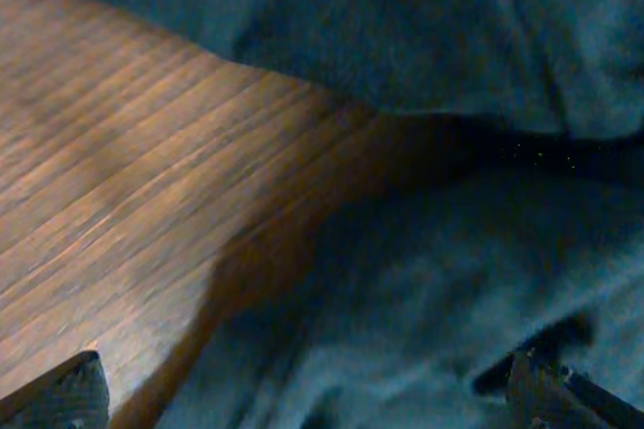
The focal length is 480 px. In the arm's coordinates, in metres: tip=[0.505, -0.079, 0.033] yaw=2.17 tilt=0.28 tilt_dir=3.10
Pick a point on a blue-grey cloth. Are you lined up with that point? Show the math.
Blue-grey cloth: at (577, 43)
Spot straight below the gripper: (284, 297)
Gap right in the image ≈ 0.076 m
Gap up in the image ≈ 0.069 m
Image right, in the arm's axes = (cos(yaw), sin(yaw)) = (cos(2.17), sin(2.17)) = (-0.564, 0.826)
Image up, in the arm's axes = (-sin(yaw), cos(yaw)) = (-0.826, -0.564)
Move = gap right × image right + gap up × image up = 0.076 × (-0.564, 0.826) + 0.069 × (-0.826, -0.564) = (-0.100, 0.024) m
New position = tip + move = (0.505, -0.079) + (-0.100, 0.024) = (0.405, -0.055) m
Length of the move = √((-0.100)² + 0.024²) = 0.103 m
Lined up (within 0.02 m)? 0.103 ≥ 0.02, so no
